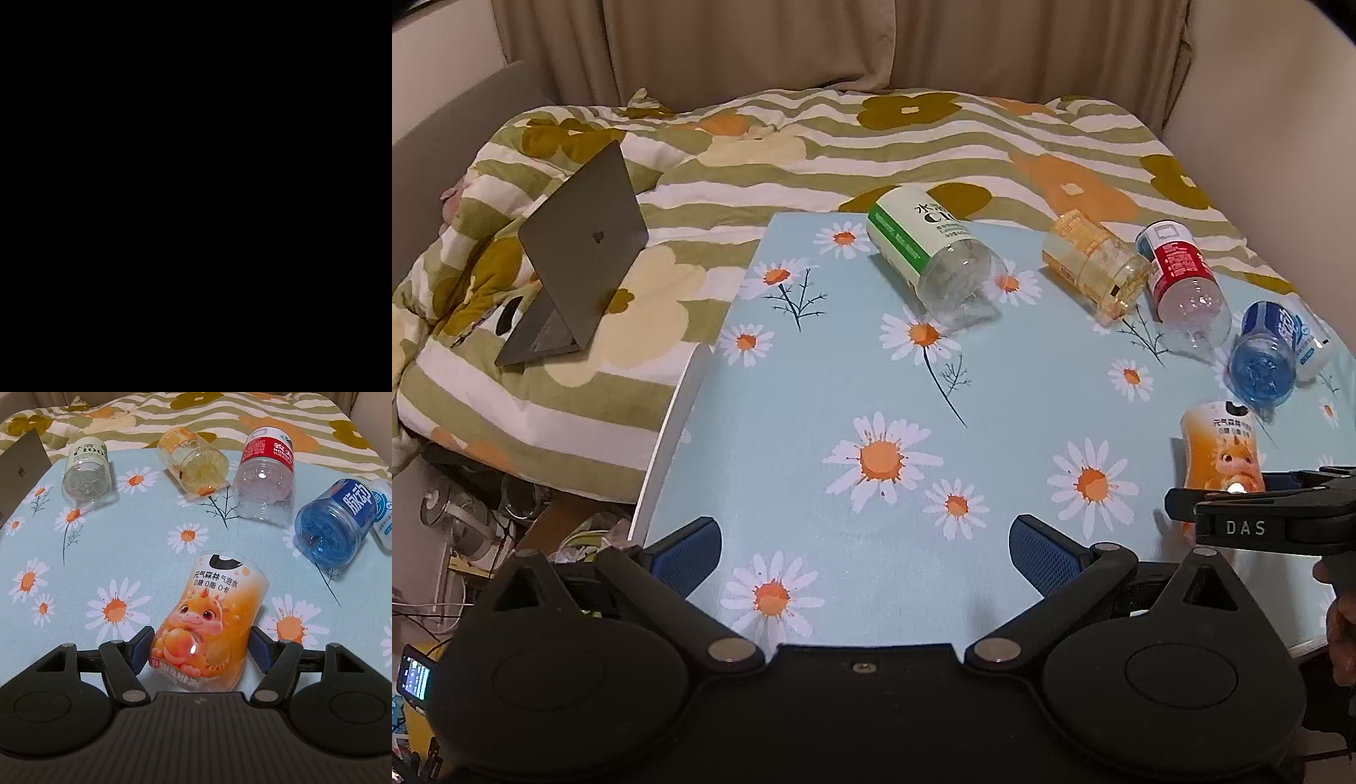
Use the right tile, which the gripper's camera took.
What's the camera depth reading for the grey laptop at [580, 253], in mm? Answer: I'd say 505 millimeters.
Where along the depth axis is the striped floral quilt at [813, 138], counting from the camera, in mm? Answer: The depth is 848 millimeters.
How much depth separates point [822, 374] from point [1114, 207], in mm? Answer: Roughly 407 millimeters farther from the camera.
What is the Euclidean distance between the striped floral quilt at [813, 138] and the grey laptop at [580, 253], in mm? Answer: That's roughly 589 millimeters.
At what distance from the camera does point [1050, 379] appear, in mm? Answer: Roughly 281 millimeters.
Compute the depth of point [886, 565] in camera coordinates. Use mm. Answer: It's roughly 218 millimeters from the lens.
